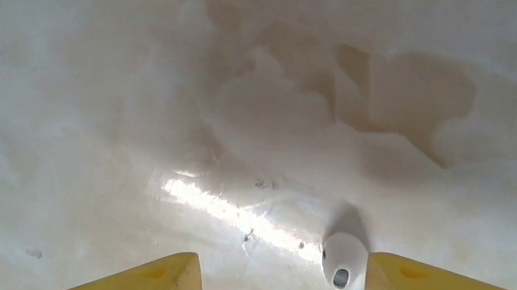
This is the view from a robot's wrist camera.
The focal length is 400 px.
### whats the distance to the white earbud at pixel (344, 251) from the gripper fingers
Spell it out.
Three centimetres.

